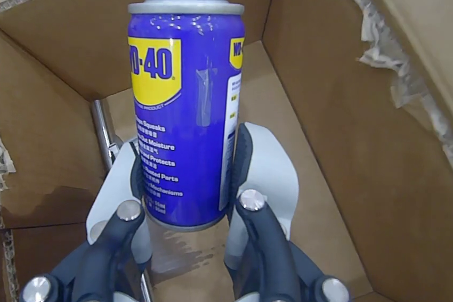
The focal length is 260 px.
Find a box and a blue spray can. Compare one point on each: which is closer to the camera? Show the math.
Box: pixel (394, 52), depth ≈ 12.8 cm
Blue spray can: pixel (185, 34), depth ≈ 7.9 cm
Comparison: 7.9 < 12.8
Answer: blue spray can
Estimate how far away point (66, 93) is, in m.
0.258
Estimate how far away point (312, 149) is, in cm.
26.6
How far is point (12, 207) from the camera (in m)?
0.144
